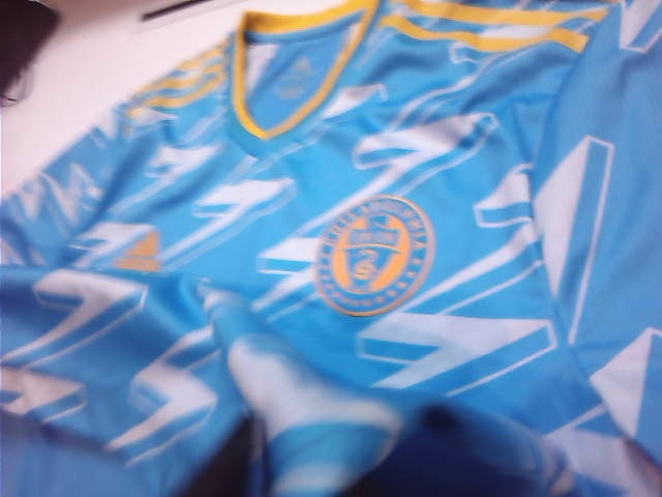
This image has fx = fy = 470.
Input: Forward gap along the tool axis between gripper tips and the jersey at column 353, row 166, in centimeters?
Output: 22.8 cm
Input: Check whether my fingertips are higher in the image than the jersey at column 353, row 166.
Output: no
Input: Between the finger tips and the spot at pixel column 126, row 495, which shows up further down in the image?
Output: the spot at pixel column 126, row 495
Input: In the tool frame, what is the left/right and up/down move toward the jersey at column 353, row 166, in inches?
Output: 0.6 in right, 1.3 in down
